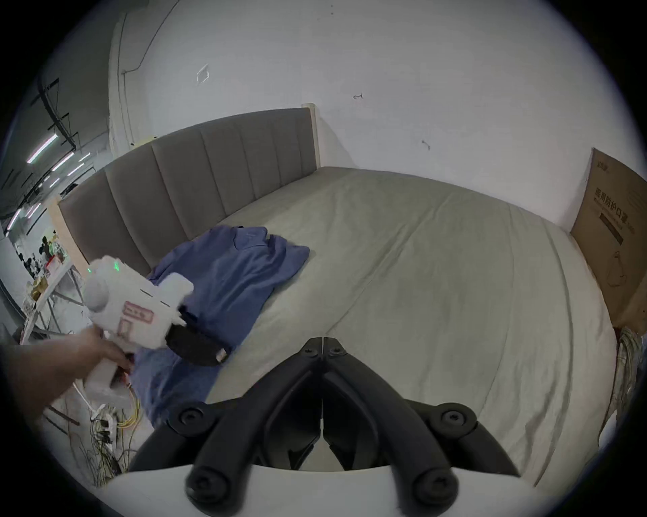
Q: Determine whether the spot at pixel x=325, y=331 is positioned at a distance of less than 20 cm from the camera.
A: No.
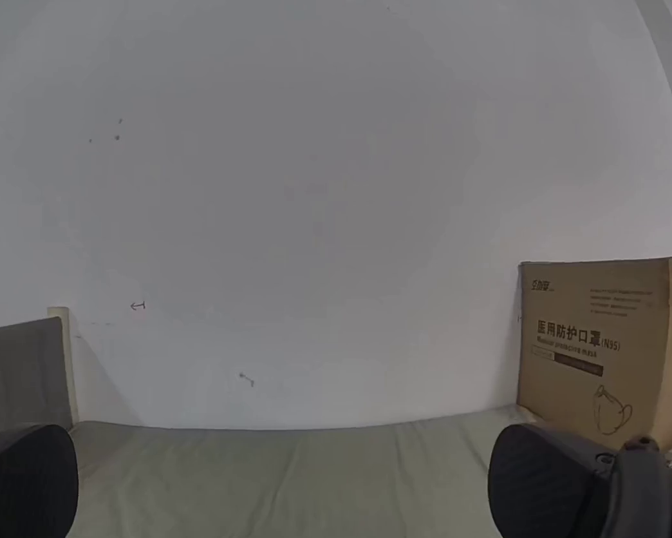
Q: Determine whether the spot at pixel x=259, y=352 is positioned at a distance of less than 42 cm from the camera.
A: No.
